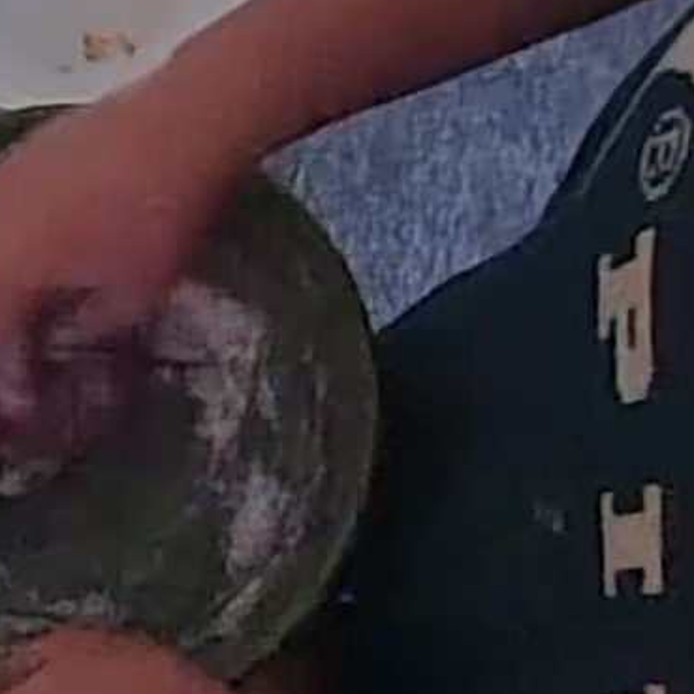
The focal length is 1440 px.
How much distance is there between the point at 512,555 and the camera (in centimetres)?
55.6

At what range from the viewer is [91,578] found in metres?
0.620

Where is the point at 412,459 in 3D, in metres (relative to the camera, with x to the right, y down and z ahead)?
(0.026, 0.044, 0.575)

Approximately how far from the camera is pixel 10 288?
19.01 inches

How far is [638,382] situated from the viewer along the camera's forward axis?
0.327 metres

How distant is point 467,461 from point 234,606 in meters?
0.112

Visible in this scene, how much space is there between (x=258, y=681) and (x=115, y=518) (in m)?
0.123

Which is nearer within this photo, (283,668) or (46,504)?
(283,668)

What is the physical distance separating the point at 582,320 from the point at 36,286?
221 millimetres

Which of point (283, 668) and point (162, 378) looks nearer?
point (283, 668)

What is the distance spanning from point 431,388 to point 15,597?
20.0cm

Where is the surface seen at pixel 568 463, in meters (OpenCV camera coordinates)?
(0.084, 0.044, 0.563)

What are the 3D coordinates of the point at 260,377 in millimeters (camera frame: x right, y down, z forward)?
(-37, 13, 622)

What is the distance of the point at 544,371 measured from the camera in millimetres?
575

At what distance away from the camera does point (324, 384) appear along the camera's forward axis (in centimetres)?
59.0

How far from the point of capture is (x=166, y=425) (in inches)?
25.14

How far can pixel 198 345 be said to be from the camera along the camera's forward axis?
2.087ft

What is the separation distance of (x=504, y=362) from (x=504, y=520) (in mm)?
63

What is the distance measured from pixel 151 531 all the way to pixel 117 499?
21mm

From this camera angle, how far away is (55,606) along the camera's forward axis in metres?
0.614
